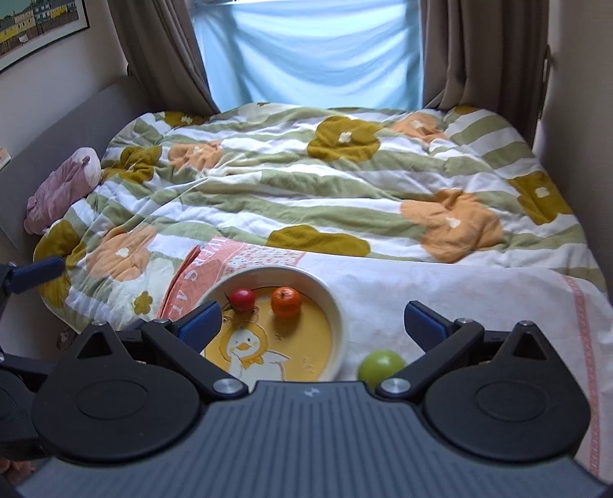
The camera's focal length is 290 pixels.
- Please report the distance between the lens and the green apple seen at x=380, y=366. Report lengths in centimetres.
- ~25.5 centimetres
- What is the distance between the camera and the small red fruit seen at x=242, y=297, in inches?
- ~13.8 inches
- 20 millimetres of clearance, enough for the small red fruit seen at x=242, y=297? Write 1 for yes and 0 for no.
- 0
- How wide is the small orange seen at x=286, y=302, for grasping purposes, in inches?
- ~1.5 inches
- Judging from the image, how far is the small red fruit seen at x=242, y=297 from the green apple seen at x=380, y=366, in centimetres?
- ~19.0 centimetres
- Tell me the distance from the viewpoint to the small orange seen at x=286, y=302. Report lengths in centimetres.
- ~33.9 centimetres
